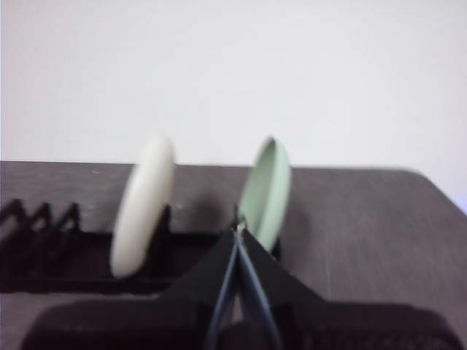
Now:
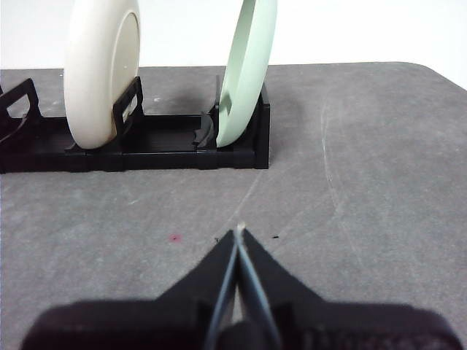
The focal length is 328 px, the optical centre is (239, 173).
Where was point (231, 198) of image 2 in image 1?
hidden
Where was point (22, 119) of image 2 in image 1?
[64, 235]
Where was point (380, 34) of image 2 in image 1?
[380, 145]
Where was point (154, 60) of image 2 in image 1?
[177, 159]
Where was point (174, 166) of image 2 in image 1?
hidden
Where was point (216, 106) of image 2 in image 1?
hidden
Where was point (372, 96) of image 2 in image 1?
[373, 210]
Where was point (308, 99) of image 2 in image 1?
[314, 211]
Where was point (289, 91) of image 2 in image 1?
[297, 200]
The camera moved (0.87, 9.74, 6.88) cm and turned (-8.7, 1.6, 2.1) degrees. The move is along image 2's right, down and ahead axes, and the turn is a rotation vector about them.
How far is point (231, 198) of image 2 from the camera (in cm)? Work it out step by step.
Same point in image 1: hidden, so can't triangulate
Estimated depth ≈ 33.9 cm
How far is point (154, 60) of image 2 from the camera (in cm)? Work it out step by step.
Same point in image 1: (177, 159)
Lens distortion: small
With the camera's turn undone = (177, 159) rotated by (8.7, -1.6, -2.1) degrees = (165, 111)
Disparity in y = 111 - 60 = 51 px
Pixels from centre = 111 - 173 = -62 px
Depth = (focal length * move down - pixels from centre * move ahead) / disparity = (328 * 9.74 - (-62) * 6.88) / 51 = (3194.72 - (-426.56)) / 51 = 3621.28 / 51 = 71.0 cm
